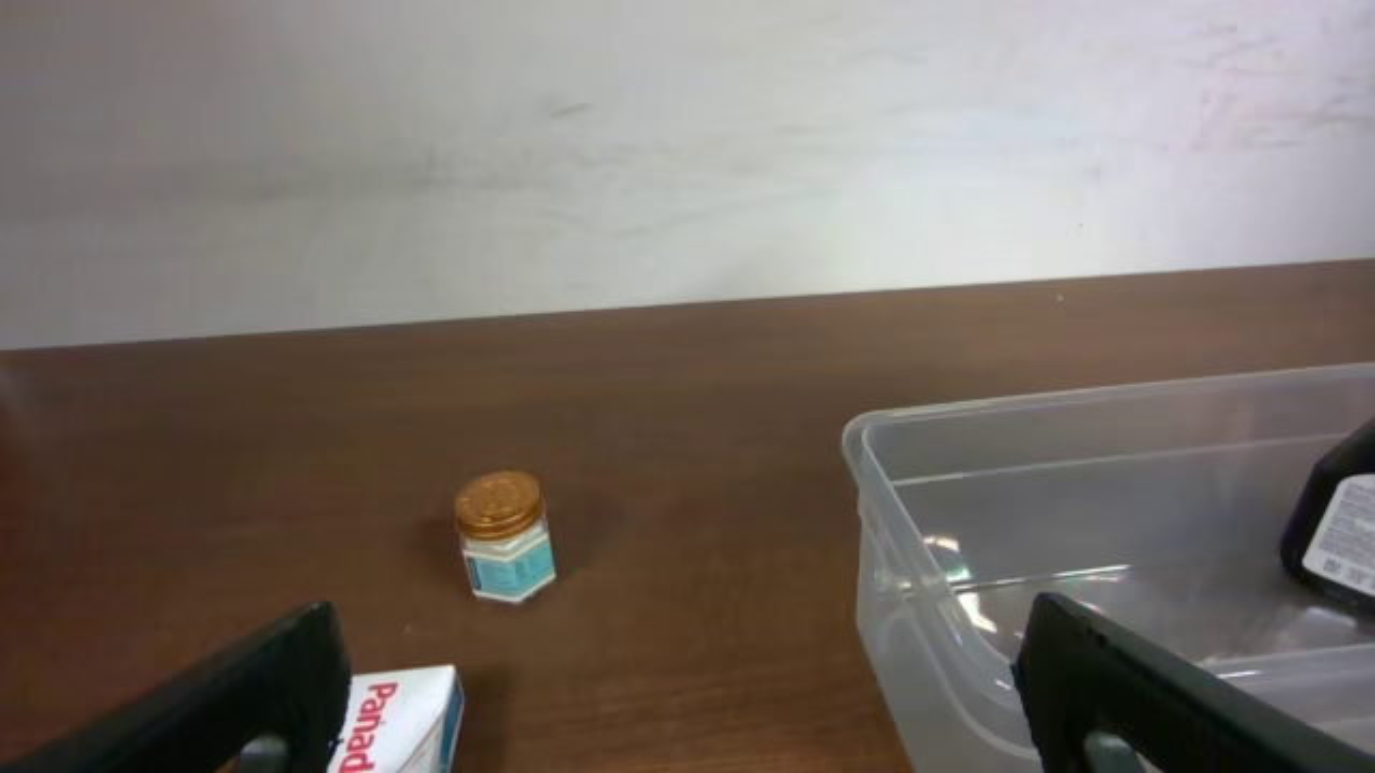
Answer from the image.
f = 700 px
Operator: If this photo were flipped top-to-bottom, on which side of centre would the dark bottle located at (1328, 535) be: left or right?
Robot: Right.
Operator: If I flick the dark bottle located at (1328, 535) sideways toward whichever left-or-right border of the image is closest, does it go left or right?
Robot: Right.
